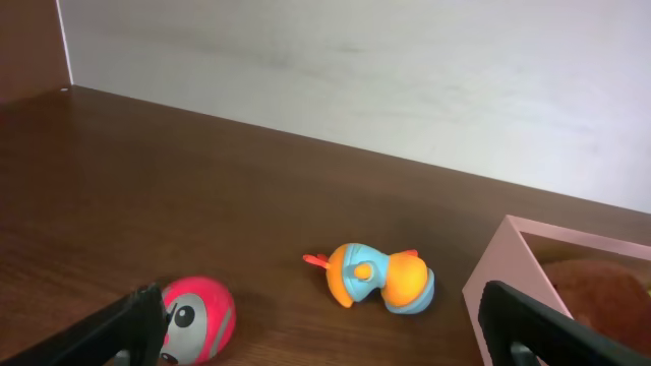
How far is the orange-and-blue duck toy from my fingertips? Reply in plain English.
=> Distance from the claw tips to the orange-and-blue duck toy is estimated at 19.3 centimeters.
